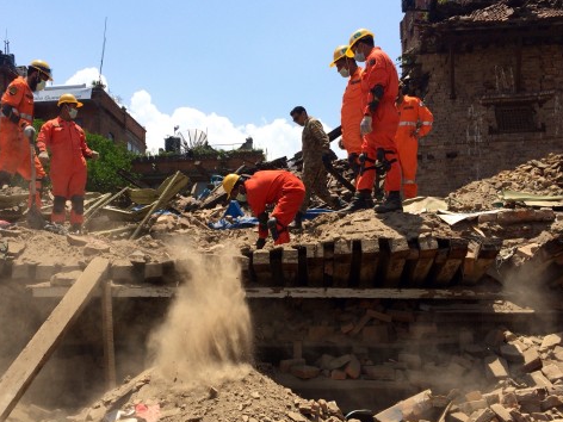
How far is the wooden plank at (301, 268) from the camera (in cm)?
494.9
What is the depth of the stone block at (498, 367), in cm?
471.9
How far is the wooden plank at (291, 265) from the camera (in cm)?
477.3
